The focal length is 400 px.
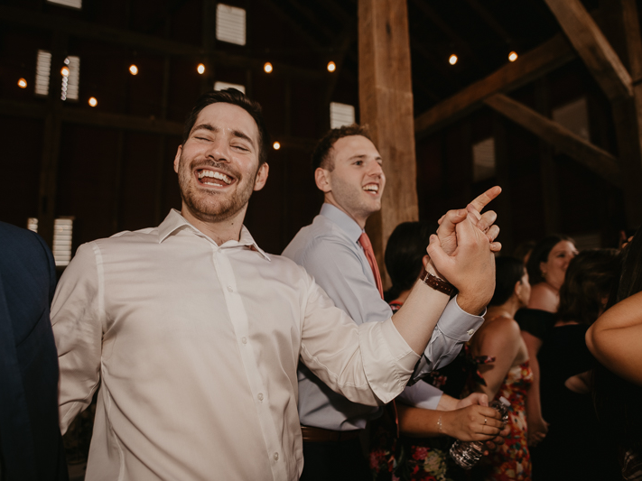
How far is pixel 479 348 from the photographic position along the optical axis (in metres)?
2.01

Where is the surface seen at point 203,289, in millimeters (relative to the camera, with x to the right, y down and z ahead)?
(-312, 129, 1062)

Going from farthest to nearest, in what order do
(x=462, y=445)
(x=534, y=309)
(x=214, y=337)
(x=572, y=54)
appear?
1. (x=572, y=54)
2. (x=534, y=309)
3. (x=462, y=445)
4. (x=214, y=337)

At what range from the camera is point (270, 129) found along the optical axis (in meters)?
8.86

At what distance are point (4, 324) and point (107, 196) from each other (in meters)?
8.09

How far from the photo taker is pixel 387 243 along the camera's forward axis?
1.89 m

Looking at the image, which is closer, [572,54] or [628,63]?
[628,63]

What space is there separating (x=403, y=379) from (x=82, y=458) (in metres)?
2.73

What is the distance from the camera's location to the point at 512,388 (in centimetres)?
202

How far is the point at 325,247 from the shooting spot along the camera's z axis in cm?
151

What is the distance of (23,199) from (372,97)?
7613 mm

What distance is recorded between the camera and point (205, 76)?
8399mm

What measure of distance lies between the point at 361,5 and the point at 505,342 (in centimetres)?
209

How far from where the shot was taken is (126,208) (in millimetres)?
7998

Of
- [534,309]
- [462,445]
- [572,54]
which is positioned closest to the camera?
[462,445]

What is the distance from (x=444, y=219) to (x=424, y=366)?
42 cm

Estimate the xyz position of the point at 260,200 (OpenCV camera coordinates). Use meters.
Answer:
(-1.36, -0.89, 8.97)

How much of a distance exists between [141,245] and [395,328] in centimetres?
72

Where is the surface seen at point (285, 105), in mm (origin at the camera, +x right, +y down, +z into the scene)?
(-814, -3138, 9253)

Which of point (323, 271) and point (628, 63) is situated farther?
point (628, 63)

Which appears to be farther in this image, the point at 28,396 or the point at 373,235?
the point at 373,235

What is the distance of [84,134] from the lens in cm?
770

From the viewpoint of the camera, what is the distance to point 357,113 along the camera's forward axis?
10.1 meters
